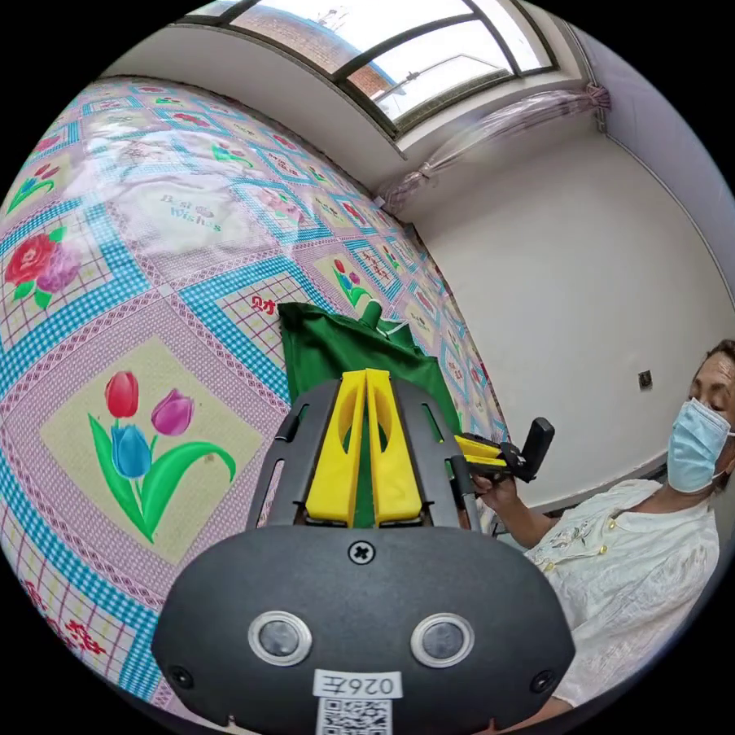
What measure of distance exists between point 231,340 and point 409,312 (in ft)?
2.218

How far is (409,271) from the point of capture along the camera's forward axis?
1.137 m

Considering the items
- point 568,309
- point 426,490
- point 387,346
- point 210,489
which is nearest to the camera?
point 426,490

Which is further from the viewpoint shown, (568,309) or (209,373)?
(568,309)

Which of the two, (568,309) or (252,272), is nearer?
(252,272)

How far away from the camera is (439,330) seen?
103.0 cm

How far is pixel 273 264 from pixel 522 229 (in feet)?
5.631

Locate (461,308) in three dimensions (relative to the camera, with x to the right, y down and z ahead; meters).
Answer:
(0.667, -0.429, 1.532)

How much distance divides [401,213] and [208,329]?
1.866 metres

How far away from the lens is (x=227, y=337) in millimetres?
260

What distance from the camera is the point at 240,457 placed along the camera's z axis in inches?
8.28

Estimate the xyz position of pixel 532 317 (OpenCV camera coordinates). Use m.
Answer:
(1.065, -0.337, 1.238)

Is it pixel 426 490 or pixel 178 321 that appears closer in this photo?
pixel 426 490

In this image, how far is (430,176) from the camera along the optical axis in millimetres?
1281

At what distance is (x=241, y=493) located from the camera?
0.191 m

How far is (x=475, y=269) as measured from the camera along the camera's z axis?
1.463 metres

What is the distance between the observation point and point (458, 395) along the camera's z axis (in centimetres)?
86.3

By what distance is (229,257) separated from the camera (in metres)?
0.306

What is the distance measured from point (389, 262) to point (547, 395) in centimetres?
122.7

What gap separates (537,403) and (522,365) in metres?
0.266

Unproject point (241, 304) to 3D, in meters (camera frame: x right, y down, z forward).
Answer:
(-0.181, -0.092, 0.296)

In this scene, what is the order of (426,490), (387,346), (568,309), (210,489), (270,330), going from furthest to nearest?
(568,309) → (387,346) → (270,330) → (210,489) → (426,490)

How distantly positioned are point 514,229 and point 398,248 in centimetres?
93.2
